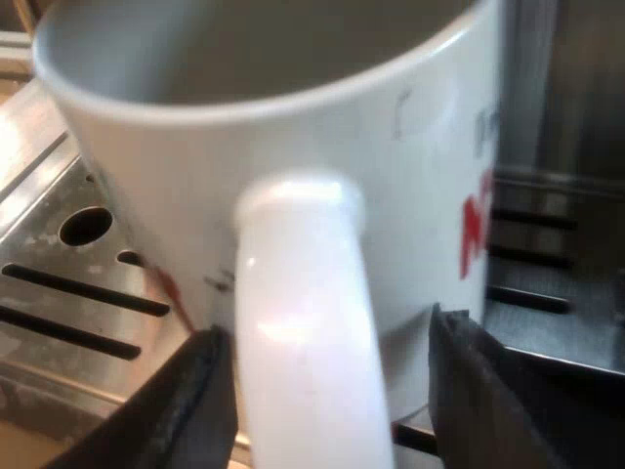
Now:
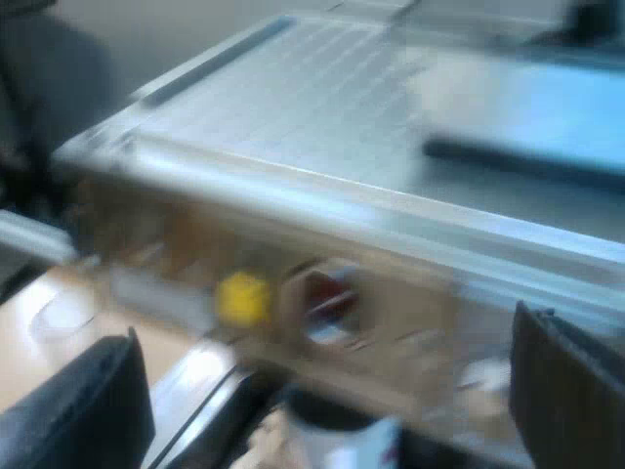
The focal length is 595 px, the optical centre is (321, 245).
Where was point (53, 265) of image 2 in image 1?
out of view
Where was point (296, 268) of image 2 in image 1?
out of view
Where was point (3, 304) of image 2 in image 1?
out of view
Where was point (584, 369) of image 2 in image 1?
on the gripper
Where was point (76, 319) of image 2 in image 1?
out of view
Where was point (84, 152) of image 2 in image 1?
out of view
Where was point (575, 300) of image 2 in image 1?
out of view
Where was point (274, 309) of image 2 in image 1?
out of view
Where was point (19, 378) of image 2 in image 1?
out of view
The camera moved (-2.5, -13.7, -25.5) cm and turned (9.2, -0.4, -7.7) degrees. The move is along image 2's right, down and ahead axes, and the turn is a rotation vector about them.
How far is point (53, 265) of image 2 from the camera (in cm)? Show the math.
In image 1: out of view, so can't triangulate
Depth ~ 75.1 cm
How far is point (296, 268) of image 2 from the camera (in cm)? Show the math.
In image 1: out of view, so can't triangulate
Depth ~ 25.3 cm
